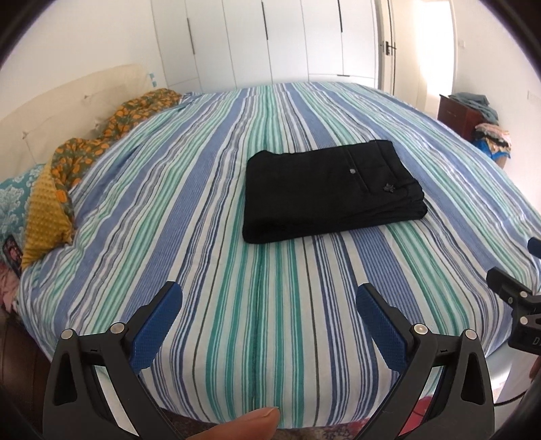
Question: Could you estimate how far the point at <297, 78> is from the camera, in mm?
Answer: About 1845 mm.

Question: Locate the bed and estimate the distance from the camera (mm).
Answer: <203, 237>, 328 mm

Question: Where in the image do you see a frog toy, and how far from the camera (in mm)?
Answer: I don't see the frog toy anywhere in the frame.

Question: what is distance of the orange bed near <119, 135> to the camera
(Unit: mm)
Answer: I can't find the orange bed in this picture.

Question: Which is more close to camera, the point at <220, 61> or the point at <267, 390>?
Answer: The point at <267, 390>, it seems.

